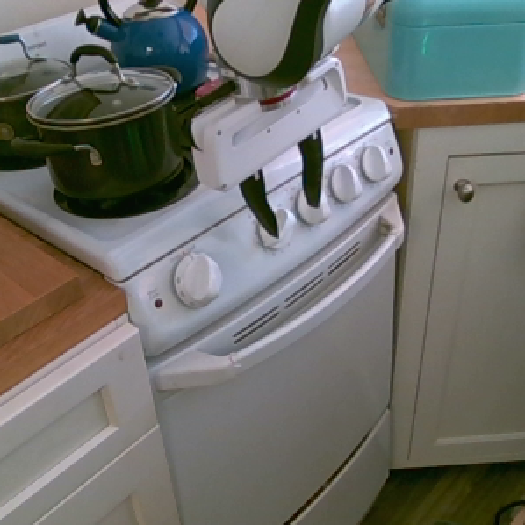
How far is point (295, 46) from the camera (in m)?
0.515
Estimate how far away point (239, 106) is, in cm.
67.9
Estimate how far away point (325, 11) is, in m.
0.508
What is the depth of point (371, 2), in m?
0.584
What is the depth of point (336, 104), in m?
0.768
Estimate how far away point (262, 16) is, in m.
0.507
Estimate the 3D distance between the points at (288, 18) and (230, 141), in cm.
20.0
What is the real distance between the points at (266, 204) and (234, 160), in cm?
8.1
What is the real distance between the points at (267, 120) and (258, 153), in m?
0.035
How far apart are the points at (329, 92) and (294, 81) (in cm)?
21.8
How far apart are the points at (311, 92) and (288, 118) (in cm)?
4.2
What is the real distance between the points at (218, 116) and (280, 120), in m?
0.081
